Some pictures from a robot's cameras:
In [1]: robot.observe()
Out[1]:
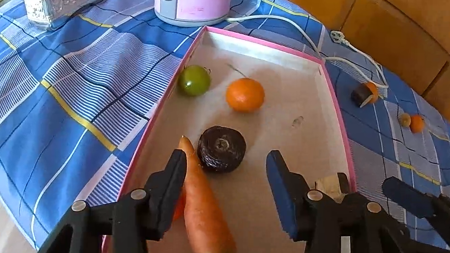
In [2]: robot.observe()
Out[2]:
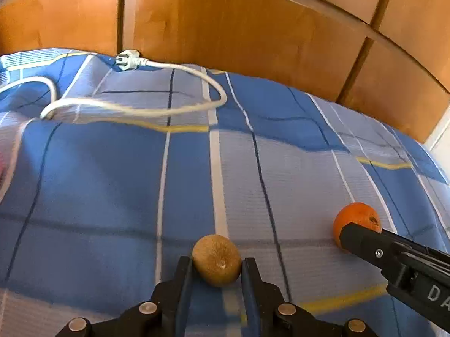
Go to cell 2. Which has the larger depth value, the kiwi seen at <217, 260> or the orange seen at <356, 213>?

Probably the orange.

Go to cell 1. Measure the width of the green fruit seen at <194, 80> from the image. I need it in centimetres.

3.4 cm, roughly.

